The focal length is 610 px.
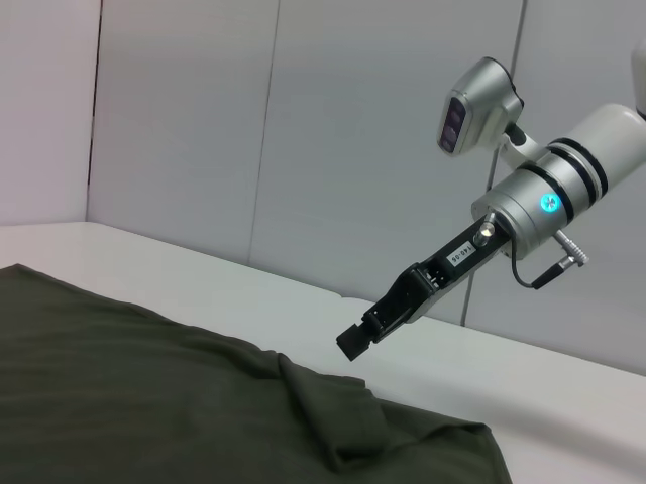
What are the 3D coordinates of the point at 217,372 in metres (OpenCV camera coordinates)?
(-0.092, 0.118, 0.575)

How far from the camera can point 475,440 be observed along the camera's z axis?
1.608 feet

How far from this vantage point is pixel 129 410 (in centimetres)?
48.1

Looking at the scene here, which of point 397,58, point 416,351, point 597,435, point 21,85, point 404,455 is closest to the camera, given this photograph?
point 404,455

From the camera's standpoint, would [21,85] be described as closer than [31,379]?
No

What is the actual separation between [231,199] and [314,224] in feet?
0.524

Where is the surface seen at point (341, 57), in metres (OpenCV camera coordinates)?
(0.037, -0.274, 0.898)

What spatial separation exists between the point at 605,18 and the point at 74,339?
695 millimetres

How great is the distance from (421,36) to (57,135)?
2.109 feet

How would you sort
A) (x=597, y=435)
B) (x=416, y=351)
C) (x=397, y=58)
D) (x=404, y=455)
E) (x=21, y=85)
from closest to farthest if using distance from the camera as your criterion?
(x=404, y=455), (x=597, y=435), (x=416, y=351), (x=397, y=58), (x=21, y=85)

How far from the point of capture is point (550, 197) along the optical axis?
466 millimetres

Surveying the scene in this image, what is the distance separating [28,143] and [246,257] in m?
0.409

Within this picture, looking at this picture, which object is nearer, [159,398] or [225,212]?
[159,398]

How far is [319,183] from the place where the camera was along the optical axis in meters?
0.937

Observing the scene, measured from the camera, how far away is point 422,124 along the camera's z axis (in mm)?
851

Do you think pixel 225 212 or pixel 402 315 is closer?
pixel 402 315

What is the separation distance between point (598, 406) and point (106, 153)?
899 millimetres

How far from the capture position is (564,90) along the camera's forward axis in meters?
0.764

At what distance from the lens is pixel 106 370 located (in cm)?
54.9

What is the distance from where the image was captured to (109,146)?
3.689ft

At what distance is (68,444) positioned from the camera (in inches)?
16.68

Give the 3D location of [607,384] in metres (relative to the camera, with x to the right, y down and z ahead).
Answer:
(0.329, 0.157, 0.702)

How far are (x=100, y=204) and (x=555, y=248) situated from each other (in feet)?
2.620
